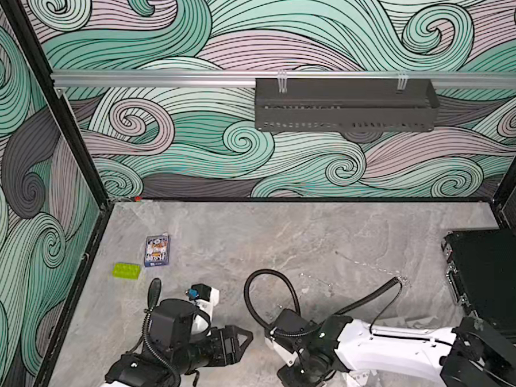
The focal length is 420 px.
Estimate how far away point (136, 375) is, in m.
0.588
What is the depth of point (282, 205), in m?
1.230
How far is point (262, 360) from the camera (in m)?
0.919
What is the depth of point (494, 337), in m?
0.501
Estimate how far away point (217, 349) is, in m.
0.727
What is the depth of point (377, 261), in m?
1.091
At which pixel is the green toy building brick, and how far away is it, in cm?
(130, 272), 105.5 cm
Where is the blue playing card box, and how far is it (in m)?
(157, 247), 1.104 m
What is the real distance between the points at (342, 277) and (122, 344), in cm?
54.9
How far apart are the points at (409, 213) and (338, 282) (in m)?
0.324
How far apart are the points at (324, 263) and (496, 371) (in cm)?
61.2
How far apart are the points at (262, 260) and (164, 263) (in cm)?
25.2
